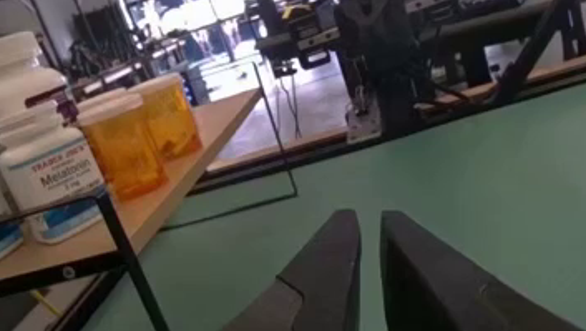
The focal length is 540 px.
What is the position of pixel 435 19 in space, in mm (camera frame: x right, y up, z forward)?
(158, 161, 579)

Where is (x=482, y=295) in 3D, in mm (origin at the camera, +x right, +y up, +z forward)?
(24, -17, 68)

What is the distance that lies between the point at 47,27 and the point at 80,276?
17.706ft

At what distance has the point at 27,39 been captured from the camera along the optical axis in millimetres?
379

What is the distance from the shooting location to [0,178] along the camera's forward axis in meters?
0.361

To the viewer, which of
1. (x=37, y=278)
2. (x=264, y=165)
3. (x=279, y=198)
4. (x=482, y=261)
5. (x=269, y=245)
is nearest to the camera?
(x=37, y=278)

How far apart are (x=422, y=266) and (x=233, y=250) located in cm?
55.3

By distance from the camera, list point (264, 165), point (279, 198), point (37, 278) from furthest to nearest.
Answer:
1. point (264, 165)
2. point (279, 198)
3. point (37, 278)

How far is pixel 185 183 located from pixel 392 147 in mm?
398

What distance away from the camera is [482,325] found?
0.061 m

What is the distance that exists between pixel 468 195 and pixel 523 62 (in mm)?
262

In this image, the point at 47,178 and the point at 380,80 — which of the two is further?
the point at 380,80

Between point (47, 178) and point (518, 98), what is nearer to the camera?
point (47, 178)

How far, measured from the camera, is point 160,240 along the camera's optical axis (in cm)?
72.3

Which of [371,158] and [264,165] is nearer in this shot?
[371,158]

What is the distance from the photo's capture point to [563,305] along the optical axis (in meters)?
0.359

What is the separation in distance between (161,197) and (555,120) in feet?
1.598

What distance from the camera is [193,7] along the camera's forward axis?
487.2cm

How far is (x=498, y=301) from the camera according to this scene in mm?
67

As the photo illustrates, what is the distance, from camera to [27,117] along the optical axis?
353 mm

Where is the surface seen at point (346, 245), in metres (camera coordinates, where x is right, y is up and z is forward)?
(0.009, -0.013, 0.088)

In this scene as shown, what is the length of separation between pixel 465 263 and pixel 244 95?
59.6 centimetres

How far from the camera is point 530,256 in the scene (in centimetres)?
41.9
